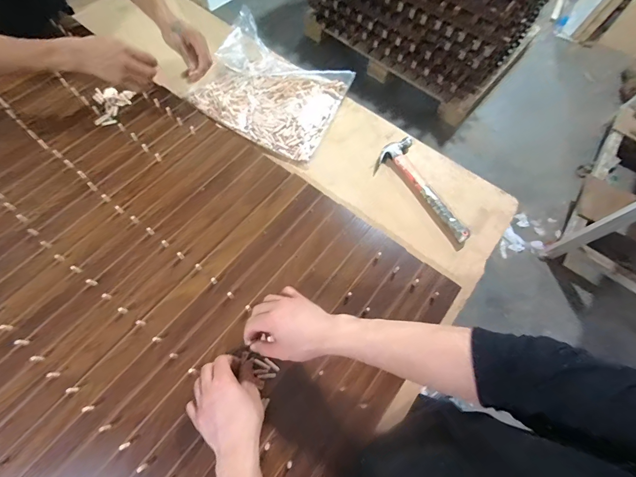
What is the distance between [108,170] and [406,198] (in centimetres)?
61.2

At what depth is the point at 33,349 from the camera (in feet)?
1.49

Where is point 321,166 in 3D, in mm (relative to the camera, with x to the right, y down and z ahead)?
(7, -159, 686)

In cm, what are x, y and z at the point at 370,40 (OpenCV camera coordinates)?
(29.6, -111.2, 177.6)

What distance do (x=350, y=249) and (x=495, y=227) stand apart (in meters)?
0.31

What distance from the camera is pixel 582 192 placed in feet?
5.65

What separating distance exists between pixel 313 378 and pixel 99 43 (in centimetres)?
73.2

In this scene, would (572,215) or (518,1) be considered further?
(572,215)

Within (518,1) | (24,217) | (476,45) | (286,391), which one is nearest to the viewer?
(286,391)

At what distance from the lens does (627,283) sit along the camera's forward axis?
1448 mm

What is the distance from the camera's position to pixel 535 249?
1585mm

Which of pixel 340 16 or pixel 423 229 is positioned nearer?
pixel 423 229

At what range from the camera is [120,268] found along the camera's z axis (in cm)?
53.0

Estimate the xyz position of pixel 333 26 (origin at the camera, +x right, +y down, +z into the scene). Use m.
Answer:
(0.090, -1.266, 1.878)

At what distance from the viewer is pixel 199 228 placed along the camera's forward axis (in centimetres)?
58.1

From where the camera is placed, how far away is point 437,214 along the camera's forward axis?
2.106ft

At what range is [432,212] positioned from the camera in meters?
0.65

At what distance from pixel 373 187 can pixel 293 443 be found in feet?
1.63

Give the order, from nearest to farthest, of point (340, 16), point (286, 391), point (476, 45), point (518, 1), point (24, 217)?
point (286, 391)
point (24, 217)
point (518, 1)
point (476, 45)
point (340, 16)

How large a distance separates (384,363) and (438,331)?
0.08 m

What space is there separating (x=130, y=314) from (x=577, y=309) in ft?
6.48

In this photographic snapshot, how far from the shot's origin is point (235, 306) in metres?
0.52

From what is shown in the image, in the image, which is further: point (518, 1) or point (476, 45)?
point (476, 45)
